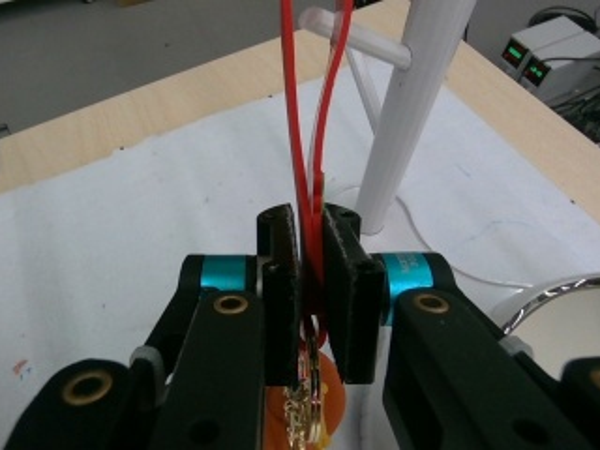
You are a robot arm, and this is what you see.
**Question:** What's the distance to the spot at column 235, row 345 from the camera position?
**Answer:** ~5.9 cm

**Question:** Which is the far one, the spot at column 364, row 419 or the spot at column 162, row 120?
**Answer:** the spot at column 162, row 120

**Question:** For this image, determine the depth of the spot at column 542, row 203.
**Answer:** ~27.5 cm

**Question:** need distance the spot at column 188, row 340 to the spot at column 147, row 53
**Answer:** ~150.6 cm

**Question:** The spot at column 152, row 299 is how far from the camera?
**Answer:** ~24.3 cm

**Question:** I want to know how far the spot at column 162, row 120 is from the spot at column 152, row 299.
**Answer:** ~17.1 cm

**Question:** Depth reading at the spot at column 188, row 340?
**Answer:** ~6.0 cm

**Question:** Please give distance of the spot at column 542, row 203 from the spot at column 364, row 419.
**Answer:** ~17.8 cm

